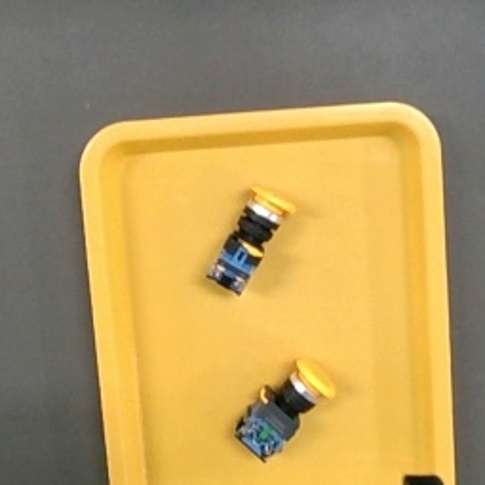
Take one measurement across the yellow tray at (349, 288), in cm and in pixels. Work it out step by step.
Real size ≈ 26.5 cm
Edge pixels: (96, 342), (447, 316)
Size in pixels = √((447 - 96)² + (342 - 316)²) = 352 px
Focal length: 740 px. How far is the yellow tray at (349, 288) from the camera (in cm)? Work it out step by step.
Distance = focal length × real size / size in pixels = 740 × 26.5 / 352 = 55.7 cm
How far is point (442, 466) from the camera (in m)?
0.566
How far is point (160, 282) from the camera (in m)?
0.579
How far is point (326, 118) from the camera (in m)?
0.535
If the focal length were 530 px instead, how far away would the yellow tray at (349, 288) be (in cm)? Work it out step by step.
Distance = focal length × real size / size in pixels = 530 × 26.5 / 352 = 39.9 cm
